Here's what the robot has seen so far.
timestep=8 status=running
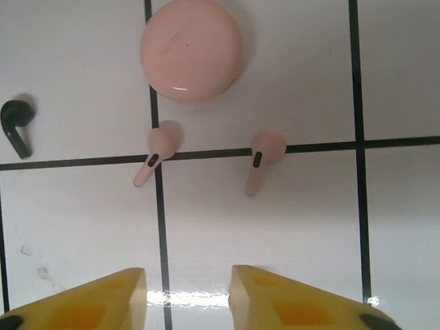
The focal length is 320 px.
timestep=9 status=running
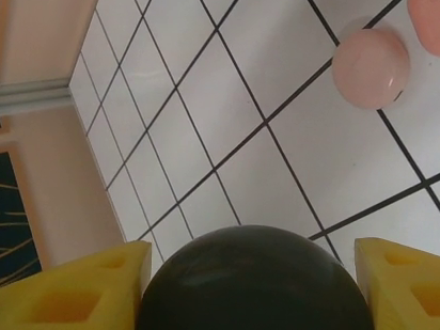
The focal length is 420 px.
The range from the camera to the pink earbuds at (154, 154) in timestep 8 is 15 cm.
